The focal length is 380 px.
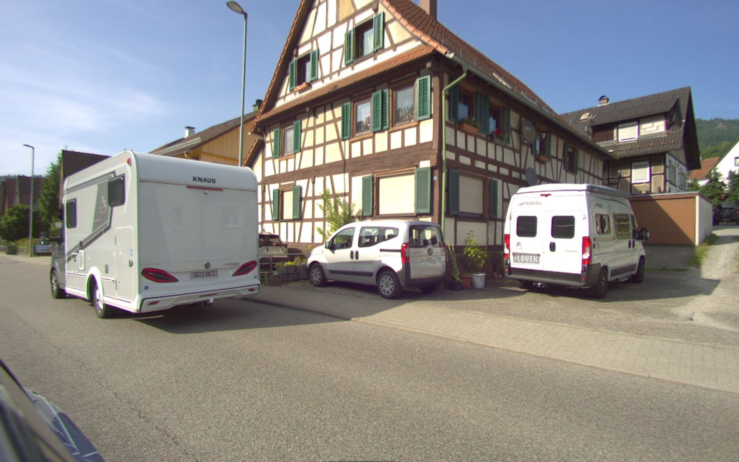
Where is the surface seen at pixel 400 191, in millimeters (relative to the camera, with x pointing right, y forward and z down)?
(1045, 11030, -1079)

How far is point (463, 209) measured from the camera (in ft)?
36.7

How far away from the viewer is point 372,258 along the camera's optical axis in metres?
8.62

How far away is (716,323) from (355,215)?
8625 millimetres

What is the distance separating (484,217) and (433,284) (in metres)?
4.25

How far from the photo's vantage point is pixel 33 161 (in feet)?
94.0

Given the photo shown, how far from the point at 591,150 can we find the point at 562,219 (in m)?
13.8

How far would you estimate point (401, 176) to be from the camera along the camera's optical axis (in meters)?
11.0

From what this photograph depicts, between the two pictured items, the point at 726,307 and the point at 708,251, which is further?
the point at 708,251

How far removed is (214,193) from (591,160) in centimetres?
2019

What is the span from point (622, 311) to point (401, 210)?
5.67 metres

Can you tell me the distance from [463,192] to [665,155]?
69.1 ft

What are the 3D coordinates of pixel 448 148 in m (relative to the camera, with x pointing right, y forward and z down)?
(2.31, 10.47, -2.15)

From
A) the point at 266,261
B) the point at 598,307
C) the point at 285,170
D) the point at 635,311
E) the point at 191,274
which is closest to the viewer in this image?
the point at 191,274

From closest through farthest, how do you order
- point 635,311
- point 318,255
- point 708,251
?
point 635,311, point 318,255, point 708,251

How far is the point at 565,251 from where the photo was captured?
28.5ft

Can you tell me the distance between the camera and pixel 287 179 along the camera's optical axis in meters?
6.77

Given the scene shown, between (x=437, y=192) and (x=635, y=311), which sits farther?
(x=437, y=192)

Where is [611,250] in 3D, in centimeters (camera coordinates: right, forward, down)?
(521, 805, 41)

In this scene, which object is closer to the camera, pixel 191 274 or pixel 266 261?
pixel 191 274

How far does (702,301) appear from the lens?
8722 mm

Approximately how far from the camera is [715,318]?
6.94 m

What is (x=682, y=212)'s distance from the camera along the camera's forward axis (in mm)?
17689
